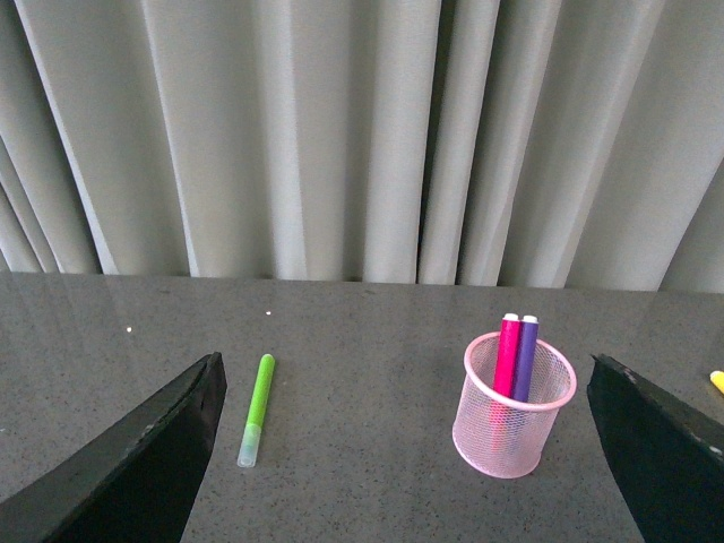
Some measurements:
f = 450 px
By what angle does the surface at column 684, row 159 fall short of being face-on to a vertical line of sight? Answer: Approx. 87°
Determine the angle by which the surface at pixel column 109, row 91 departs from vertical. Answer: Approx. 3°
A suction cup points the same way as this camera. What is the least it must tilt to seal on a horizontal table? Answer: Approx. 61°
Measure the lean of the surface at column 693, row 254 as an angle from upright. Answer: Approx. 3°
